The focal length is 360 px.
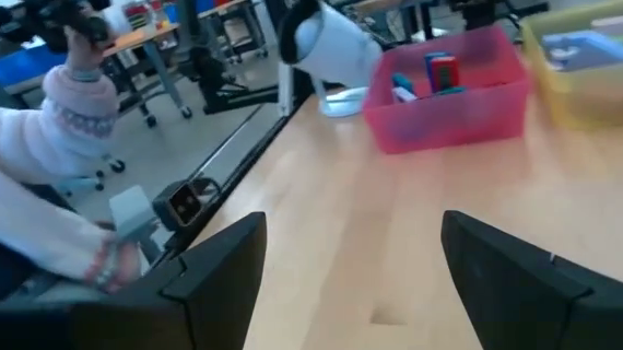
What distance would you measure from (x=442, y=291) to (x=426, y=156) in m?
0.19

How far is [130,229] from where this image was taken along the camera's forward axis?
0.88 m

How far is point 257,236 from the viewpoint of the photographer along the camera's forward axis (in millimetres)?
94

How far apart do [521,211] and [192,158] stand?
302.6 centimetres

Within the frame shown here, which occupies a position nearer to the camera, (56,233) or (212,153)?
(56,233)

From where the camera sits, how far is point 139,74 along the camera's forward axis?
14.422 ft

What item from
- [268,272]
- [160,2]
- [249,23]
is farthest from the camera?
[249,23]

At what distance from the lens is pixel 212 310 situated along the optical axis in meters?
0.07

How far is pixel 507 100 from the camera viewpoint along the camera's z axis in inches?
14.18

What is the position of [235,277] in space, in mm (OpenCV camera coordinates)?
(-17, 23, 80)

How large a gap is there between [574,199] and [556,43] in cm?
28.7

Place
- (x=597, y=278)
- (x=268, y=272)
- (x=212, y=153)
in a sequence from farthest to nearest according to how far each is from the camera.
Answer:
(x=212, y=153) > (x=268, y=272) > (x=597, y=278)

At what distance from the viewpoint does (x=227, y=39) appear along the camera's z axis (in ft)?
19.75

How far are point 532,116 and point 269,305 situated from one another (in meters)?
0.36

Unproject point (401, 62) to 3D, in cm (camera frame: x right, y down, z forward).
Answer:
(15.6, -19.3, 60.0)

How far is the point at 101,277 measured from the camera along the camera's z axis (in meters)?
0.82

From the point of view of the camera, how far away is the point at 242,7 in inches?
226.73

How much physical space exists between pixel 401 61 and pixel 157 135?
391.0 centimetres

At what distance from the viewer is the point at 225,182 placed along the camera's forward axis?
523 millimetres

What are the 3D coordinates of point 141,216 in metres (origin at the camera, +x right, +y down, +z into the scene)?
(-0.416, 0.100, 0.887)

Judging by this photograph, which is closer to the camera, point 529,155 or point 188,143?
point 529,155

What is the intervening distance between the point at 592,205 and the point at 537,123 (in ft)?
0.49

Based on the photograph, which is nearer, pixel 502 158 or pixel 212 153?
pixel 502 158
